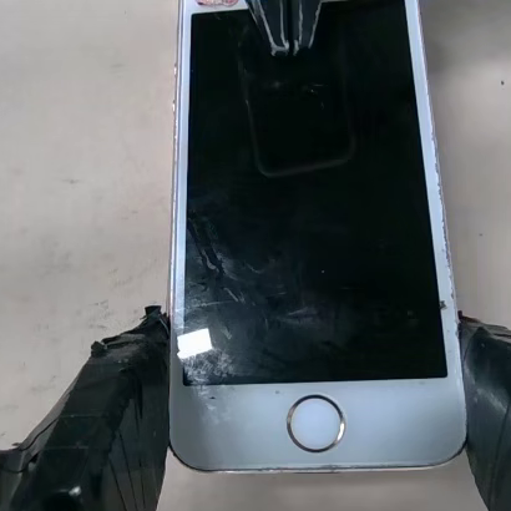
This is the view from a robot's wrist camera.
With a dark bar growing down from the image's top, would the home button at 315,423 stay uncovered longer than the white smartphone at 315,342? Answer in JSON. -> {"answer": "yes"}
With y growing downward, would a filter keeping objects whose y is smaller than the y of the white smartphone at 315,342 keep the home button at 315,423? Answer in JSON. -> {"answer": "no"}
